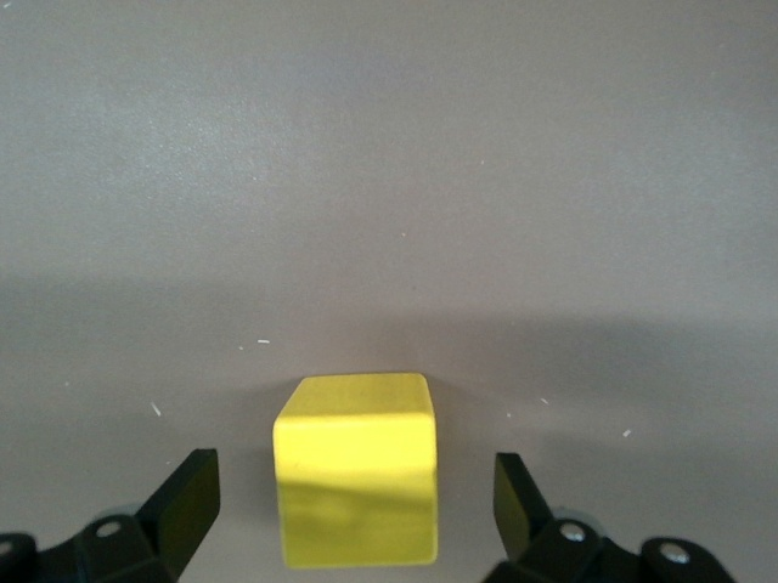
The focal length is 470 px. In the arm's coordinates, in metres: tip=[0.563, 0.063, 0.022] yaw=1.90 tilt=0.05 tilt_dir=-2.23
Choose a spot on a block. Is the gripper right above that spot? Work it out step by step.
Block: pixel (356, 484)
Going straight down, the gripper lands at: (361, 464)
Offset right in the picture ≈ 0.000 m
Offset up in the picture ≈ 0.002 m
Picture right, in the arm's axes = (cos(yaw), sin(yaw)) = (cos(1.90), sin(1.90)) = (-0.323, 0.946)
Picture up, in the arm's axes = (-sin(yaw), cos(yaw)) = (-0.946, -0.323)
Move = offset right × picture right + offset up × picture up = 0.000 × (-0.323, 0.946) + 0.002 × (-0.946, -0.323) = (-0.002, -0.001) m
New position = tip + move = (0.563, 0.063) + (-0.002, -0.001) = (0.561, 0.062) m
Distance to move = √((-0.002)² + (-0.001)²) = 0.002 m
Lined up (within 0.02 m)? 0.002 < 0.02, so yes
